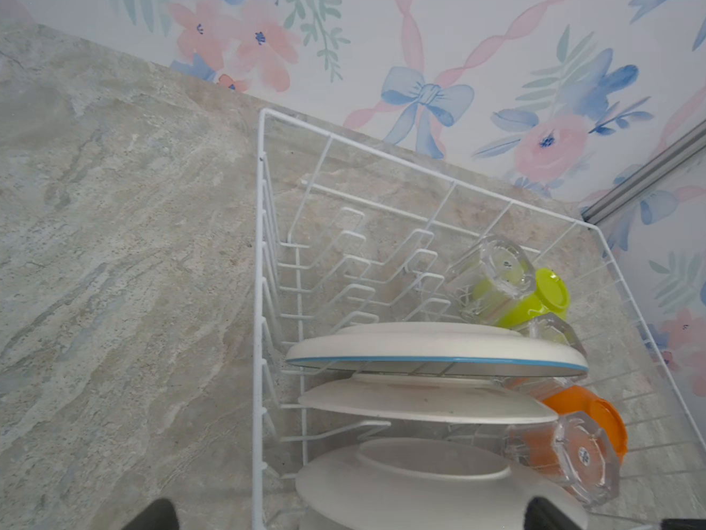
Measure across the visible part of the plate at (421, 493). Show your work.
Physical span: about 16.4 cm
Edges: (298, 473), (586, 519)
Apparent span = sqrt((586 - 298)^2 + (519 - 473)^2) = 292 px
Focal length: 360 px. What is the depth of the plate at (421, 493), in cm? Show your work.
Depth = focal length * physical span / apparent span = 360 * 16.4 / 292 = 20.2 cm
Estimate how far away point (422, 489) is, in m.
0.192
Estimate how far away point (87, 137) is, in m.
0.340
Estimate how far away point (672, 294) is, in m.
0.671
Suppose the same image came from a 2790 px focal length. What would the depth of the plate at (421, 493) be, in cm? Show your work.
Depth = focal length * physical span / apparent span = 2790 * 16.4 / 292 = 156.7 cm
